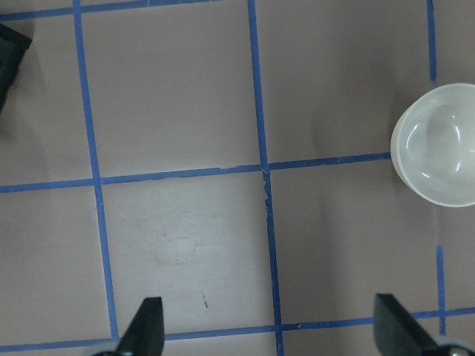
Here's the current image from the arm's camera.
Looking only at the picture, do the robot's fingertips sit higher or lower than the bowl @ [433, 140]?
lower
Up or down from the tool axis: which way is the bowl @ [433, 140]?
up
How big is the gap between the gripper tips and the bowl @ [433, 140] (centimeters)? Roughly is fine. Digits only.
43
